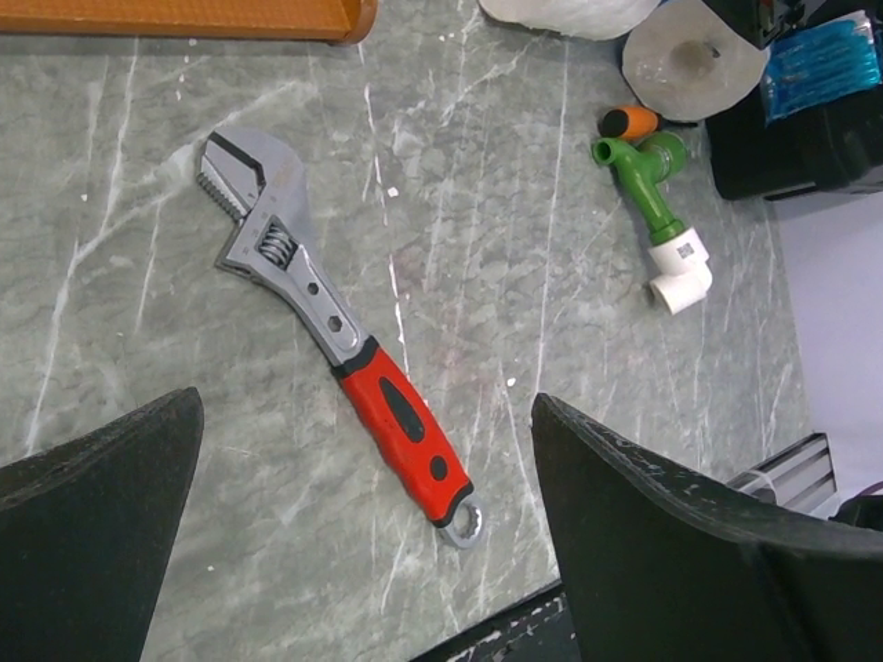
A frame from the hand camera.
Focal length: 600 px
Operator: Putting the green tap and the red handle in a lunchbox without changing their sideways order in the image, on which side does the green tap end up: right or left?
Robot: right
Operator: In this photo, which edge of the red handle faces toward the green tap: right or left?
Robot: right
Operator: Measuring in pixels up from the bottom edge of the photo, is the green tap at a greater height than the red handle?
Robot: yes
